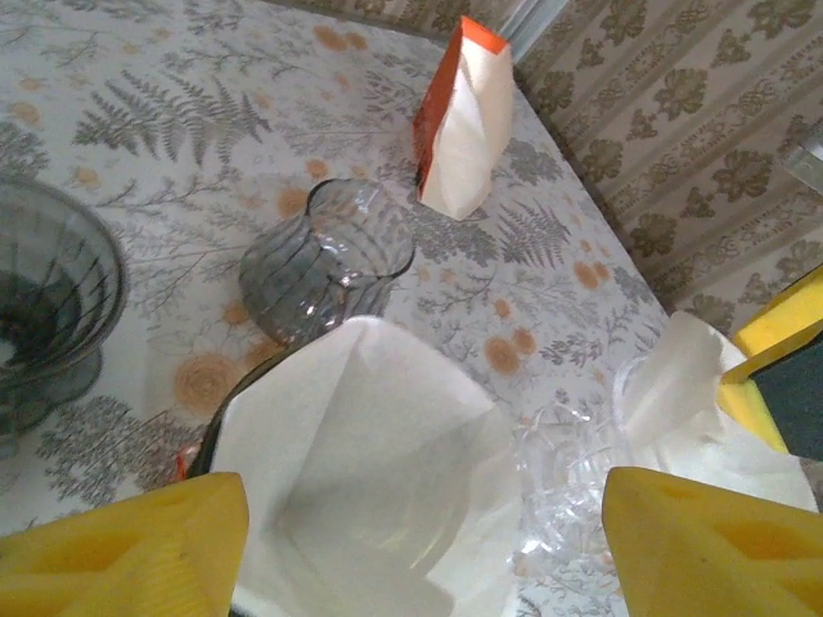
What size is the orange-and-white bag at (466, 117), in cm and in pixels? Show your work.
Real size ≈ 17.8 cm
Edges: (430, 207), (500, 35)
Size in the image = √((500 − 430)² + (207 − 35)²) = 186 px
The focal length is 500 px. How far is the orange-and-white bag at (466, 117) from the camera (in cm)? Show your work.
Distance = focal length × real size / size in the image = 500 × 17.8 / 186 = 47.8 cm
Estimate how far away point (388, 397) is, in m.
0.18
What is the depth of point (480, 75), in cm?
46.1
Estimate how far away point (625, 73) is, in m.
0.73
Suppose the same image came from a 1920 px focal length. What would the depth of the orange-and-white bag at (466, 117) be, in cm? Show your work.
Distance = focal length × real size / size in the image = 1920 × 17.8 / 186 = 183.7 cm
